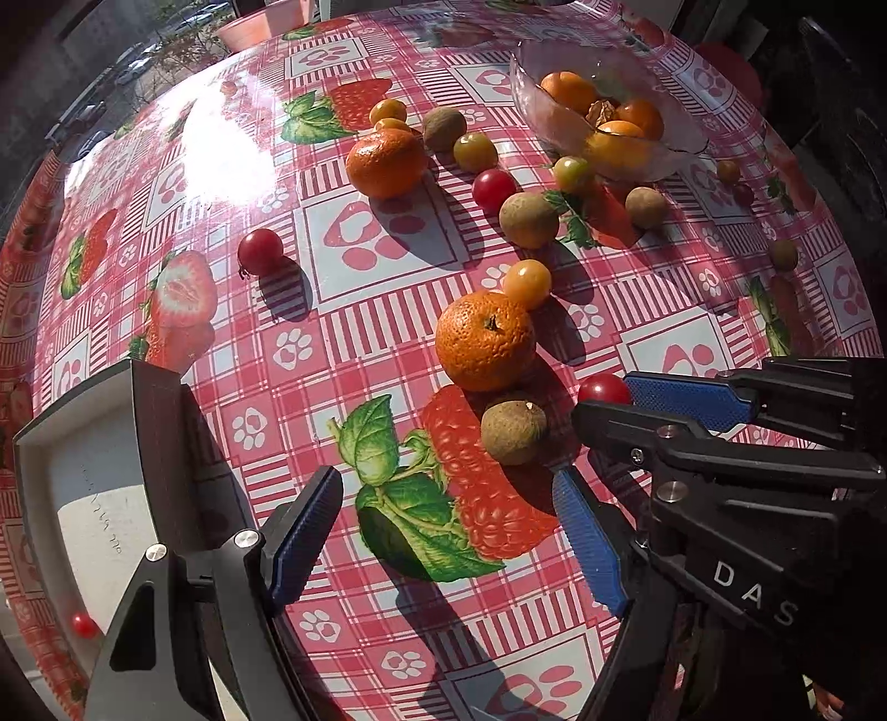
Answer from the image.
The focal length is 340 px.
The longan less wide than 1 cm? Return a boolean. false
